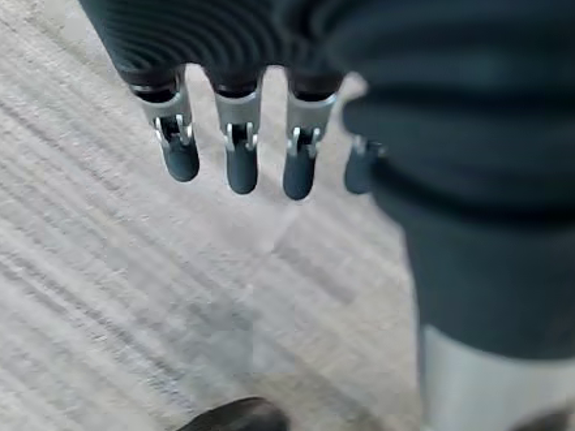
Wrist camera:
Determine the distance from the point at (398, 164) to the point at (94, 55).
a) 28.2 cm
b) 58.4 cm
b) 58.4 cm
depth of the point at (187, 50)
a) 16.3 cm
b) 46.6 cm
c) 9.6 cm
d) 27.6 cm
c) 9.6 cm
Where along the depth axis is the point at (42, 340), counting from the camera?
a) 191.6 cm
b) 97.0 cm
c) 24.8 cm
d) 49.1 cm
d) 49.1 cm
Estimate how far from the lens the point at (94, 55) is.
a) 118.3 cm
b) 55.0 cm
c) 546.7 cm
d) 254.3 cm
b) 55.0 cm
How far is the point at (76, 341) to the point at (406, 354)?
a) 16.1 cm
b) 25.4 cm
c) 63.8 cm
d) 40.3 cm
d) 40.3 cm
Assess if the point at (398, 164) is at a larger distance from the camera than the point at (44, 38).
a) Yes
b) No
b) No
Tell me how far into the scene the point at (76, 341) sits, measured from the camera.
a) 49.2 cm
b) 74.6 cm
c) 113.1 cm
a) 49.2 cm
